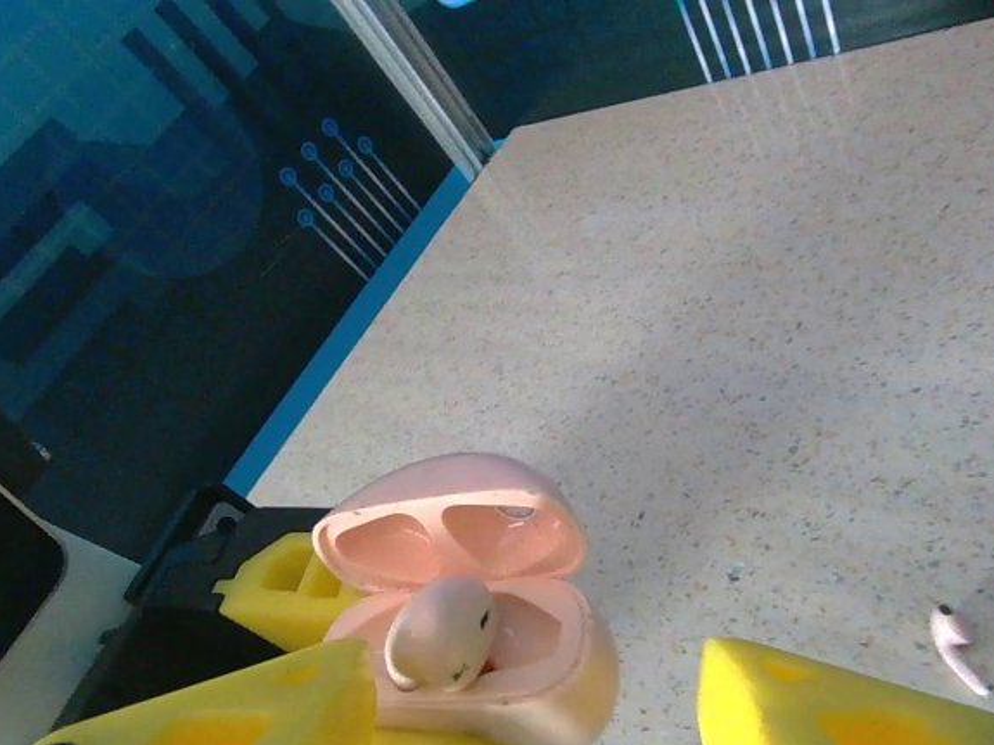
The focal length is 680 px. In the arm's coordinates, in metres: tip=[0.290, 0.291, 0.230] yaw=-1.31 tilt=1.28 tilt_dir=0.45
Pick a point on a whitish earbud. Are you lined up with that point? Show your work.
Whitish earbud: pixel (439, 640)
Going straight down, the gripper lands at: (544, 679)
Offset right in the picture: about -0.009 m
Offset up in the picture: about 0.004 m
Picture right, in the arm's axes = (cos(yaw), sin(yaw)) = (cos(-1.31), sin(-1.31)) = (0.258, -0.966)
Picture up, in the arm's axes = (-sin(yaw), cos(yaw)) = (0.966, 0.258)
Move = offset right * picture right + offset up * picture up = -0.009 * (0.258, -0.966) + 0.004 * (0.966, 0.258) = (0.002, 0.010) m
New position = tip + move = (0.290, 0.291) + (0.002, 0.010) = (0.292, 0.301) m
Length of the move = sqrt(0.002^2 + 0.010^2) = 0.010 m
Lined up (within 0.02 m)? 0.010 < 0.02, so yes
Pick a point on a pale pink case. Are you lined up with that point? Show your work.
Pale pink case: pixel (484, 517)
Going straight down, the gripper lands at: (544, 679)
Offset right in the picture: about -0.004 m
Offset up in the picture: about 0.024 m
Picture right, in the arm's axes = (cos(yaw), sin(yaw)) = (cos(-1.31), sin(-1.31)) = (0.258, -0.966)
Picture up, in the arm's axes = (-sin(yaw), cos(yaw)) = (0.966, 0.258)
Move = offset right * picture right + offset up * picture up = -0.004 * (0.258, -0.966) + 0.024 * (0.966, 0.258) = (0.022, 0.010) m
New position = tip + move = (0.290, 0.291) + (0.022, 0.010) = (0.312, 0.301) m
Length of the move = sqrt(0.022^2 + 0.010^2) = 0.024 m
Lined up (within 0.02 m)? 0.024 >= 0.02, so no
